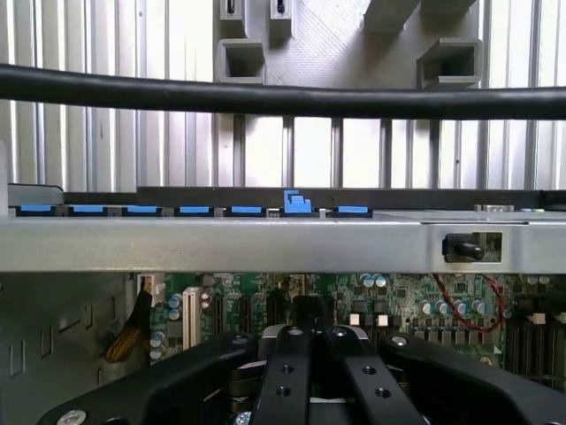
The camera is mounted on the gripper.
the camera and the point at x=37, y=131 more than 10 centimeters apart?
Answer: yep
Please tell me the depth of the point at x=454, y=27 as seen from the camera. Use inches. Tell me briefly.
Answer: The point at x=454, y=27 appears at a camera distance of 10.7 inches.
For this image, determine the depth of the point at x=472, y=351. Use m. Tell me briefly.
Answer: The point at x=472, y=351 appears at a camera distance of 0.266 meters.
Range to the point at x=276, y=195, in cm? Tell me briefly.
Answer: From the lens, the point at x=276, y=195 is about 26.6 centimeters away.
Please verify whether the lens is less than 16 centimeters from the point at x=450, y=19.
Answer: nope
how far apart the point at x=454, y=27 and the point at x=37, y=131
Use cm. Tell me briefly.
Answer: Measured point to point, the point at x=454, y=27 and the point at x=37, y=131 are 34.4 centimeters apart.
